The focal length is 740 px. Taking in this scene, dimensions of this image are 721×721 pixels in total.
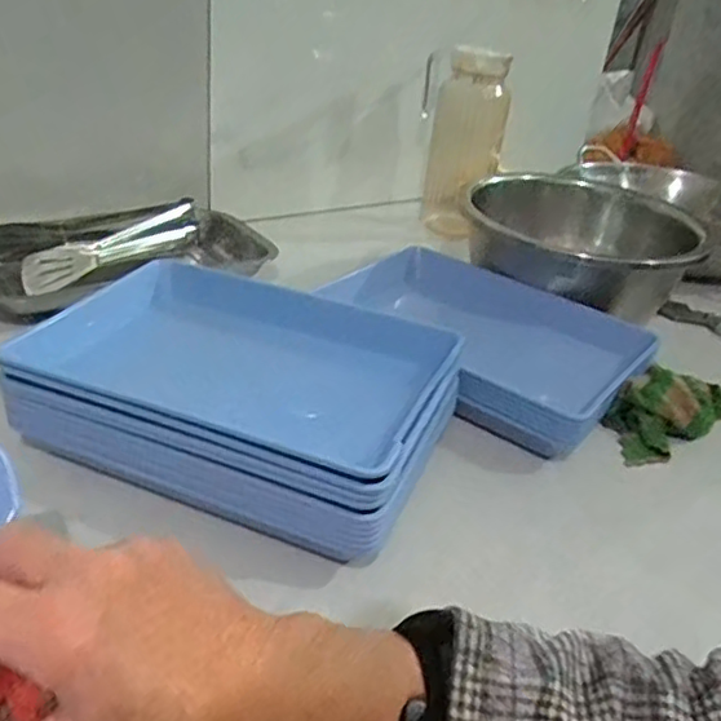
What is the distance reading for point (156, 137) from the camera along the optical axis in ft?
2.675

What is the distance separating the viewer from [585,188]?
0.714 meters

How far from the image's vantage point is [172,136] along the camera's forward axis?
32.60 inches

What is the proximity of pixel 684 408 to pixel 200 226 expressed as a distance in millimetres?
542

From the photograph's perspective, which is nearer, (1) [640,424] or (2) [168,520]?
(2) [168,520]

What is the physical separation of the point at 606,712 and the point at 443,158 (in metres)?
0.719

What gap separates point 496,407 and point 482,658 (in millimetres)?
294

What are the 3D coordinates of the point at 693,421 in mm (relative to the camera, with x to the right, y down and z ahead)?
(255, 47, 566)

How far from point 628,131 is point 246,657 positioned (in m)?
1.272

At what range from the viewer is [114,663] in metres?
0.255

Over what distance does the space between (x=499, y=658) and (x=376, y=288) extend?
487 millimetres

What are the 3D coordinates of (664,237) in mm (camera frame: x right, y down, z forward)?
(295, -120, 716)

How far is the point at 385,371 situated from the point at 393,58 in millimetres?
491

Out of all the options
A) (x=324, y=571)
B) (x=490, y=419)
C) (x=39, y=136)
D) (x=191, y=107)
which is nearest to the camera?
(x=324, y=571)

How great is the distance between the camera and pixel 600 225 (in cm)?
74.4

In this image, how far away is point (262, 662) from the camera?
0.267m

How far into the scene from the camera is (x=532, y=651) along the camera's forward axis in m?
0.296

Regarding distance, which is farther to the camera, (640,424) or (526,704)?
(640,424)

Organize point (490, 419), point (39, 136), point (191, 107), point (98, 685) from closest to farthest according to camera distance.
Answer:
point (98, 685), point (490, 419), point (39, 136), point (191, 107)

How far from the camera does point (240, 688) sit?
26.0 cm

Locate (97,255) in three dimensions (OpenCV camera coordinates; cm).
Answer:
(-26.2, -10.5, 73.7)

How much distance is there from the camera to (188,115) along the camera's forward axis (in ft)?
2.734

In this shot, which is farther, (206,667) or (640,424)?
(640,424)
